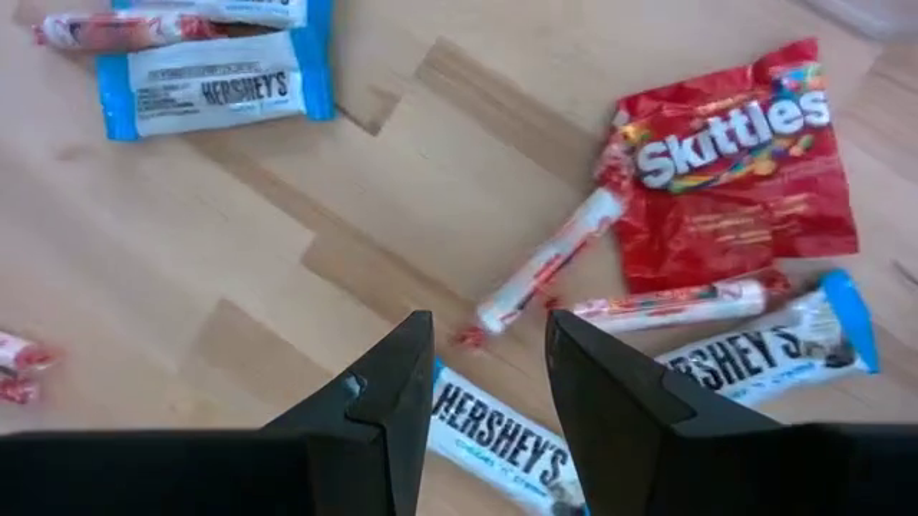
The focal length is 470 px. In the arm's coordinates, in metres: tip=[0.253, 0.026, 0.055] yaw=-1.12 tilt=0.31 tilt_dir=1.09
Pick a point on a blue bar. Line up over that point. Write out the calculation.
Blue bar: at (495, 424)
Spot straight below the gripper: (517, 290)
Offset right in the image ≈ -0.007 m
Offset up in the image ≈ -0.050 m
Image right, in the arm's axes = (cos(yaw), sin(yaw)) = (cos(-1.12), sin(-1.12)) = (0.436, -0.900)
Image up, in the arm's axes = (-sin(yaw), cos(yaw)) = (0.900, 0.436)
Move = offset right × image right + offset up × image up = -0.007 × (0.436, -0.900) + (-0.050) × (0.900, 0.436) = (-0.048, -0.015) m
Target = tip + move = (0.253, 0.026) + (-0.048, -0.015) = (0.205, 0.011) m
Distance to move = √((-0.048)² + (-0.015)²) = 0.050 m
Already lined up (within 0.02 m)? 0.050 ≥ 0.02, so no
